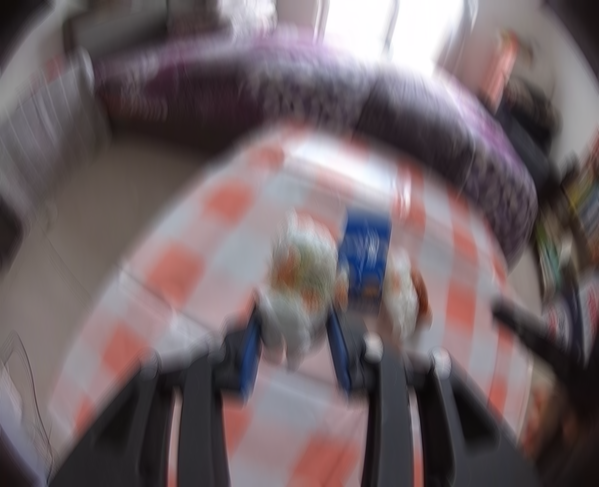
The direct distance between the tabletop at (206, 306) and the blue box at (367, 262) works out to 6.6 inches.
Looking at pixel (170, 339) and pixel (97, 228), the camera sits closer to pixel (170, 339).
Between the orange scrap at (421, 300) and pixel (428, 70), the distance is 61.2 inches.
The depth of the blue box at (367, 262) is 8.9 inches.
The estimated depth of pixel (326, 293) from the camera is 4.6 inches.
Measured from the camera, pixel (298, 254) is 4.7 inches away.
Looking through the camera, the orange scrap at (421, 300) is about 8.9 inches away.
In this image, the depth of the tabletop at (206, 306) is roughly 8.4 inches.
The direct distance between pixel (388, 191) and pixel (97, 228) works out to 31.0 inches.
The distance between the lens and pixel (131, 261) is 8.8 inches.
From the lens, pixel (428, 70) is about 37.3 inches away.
